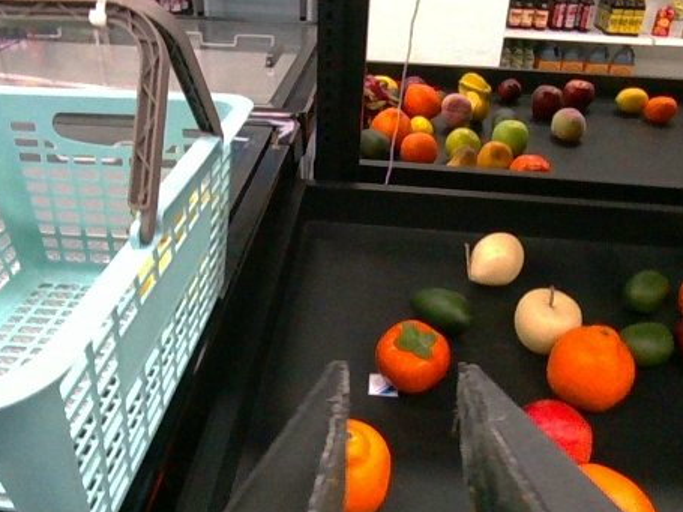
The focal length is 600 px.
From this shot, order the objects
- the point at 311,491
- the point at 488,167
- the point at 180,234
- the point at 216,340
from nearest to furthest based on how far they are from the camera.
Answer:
the point at 311,491
the point at 180,234
the point at 216,340
the point at 488,167

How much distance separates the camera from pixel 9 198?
57.7 cm

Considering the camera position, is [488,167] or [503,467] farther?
[488,167]

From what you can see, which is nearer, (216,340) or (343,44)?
(216,340)

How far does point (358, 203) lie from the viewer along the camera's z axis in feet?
3.34

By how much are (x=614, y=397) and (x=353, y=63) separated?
0.62m

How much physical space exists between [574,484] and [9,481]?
0.28m

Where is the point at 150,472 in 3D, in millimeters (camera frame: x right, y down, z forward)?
(-133, 151, 417)

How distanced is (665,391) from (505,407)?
75.7 cm

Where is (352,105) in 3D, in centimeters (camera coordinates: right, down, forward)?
(1.8, -24.7, 98.8)

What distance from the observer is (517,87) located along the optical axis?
5.461 ft

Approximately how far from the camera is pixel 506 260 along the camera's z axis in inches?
34.47

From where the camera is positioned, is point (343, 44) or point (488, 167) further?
point (488, 167)

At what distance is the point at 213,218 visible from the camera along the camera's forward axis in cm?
50.3

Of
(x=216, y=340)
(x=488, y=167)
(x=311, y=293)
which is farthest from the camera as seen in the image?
(x=488, y=167)

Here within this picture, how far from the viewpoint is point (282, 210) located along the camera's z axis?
2.908 feet

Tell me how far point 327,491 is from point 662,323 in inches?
35.42

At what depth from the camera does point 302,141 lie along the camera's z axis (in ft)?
3.50

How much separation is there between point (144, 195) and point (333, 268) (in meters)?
0.63

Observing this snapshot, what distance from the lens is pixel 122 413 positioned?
1.171 feet

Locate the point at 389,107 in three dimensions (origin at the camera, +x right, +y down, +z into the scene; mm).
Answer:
(117, -361, 1454)

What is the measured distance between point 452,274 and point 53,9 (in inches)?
27.96

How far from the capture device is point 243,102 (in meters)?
0.52
